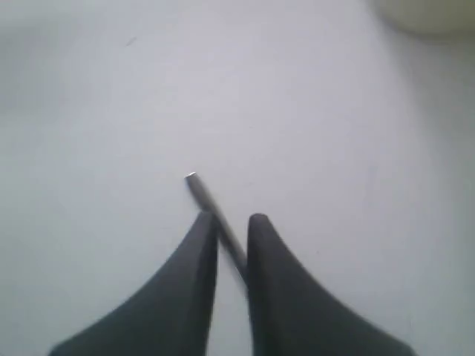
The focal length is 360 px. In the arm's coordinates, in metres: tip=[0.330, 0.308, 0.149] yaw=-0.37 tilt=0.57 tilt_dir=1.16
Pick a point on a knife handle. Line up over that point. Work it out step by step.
Knife handle: pixel (202, 192)
Spot straight below the gripper: (229, 251)
Error right in the image ≈ -0.021 m
Error up in the image ≈ 0.043 m
Image right, in the arm's axes = (cos(yaw), sin(yaw)) = (cos(-0.37), sin(-0.37)) = (0.932, -0.362)
Image up, in the arm's axes = (-sin(yaw), cos(yaw)) = (0.362, 0.932)
Move = error right * image right + error up * image up = -0.021 * (0.932, -0.362) + 0.043 * (0.362, 0.932) = (-0.004, 0.048) m
Target = tip + move = (0.330, 0.308) + (-0.004, 0.048) = (0.326, 0.356) m
Length of the move = sqrt((-0.004)^2 + 0.048^2) = 0.048 m
Lined up already (within 0.02 m)? 0.048 >= 0.02, so no
